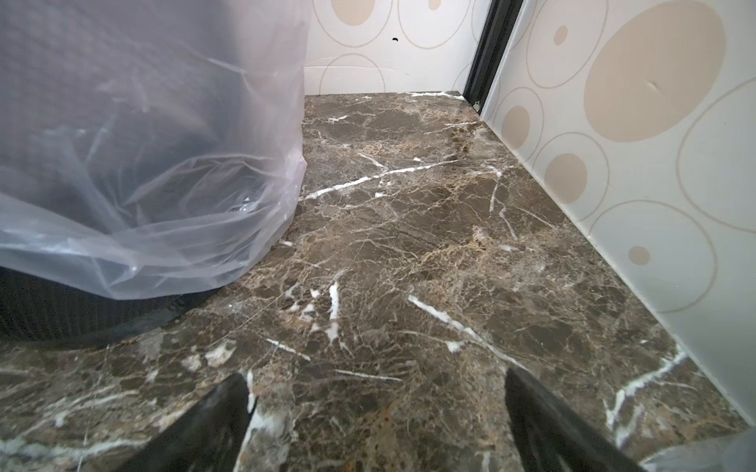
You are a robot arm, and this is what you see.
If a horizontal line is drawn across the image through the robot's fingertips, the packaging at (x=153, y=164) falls above it.
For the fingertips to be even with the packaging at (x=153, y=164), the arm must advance 32 mm.
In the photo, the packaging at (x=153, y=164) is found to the left of the gripper.
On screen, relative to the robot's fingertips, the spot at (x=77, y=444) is lower.
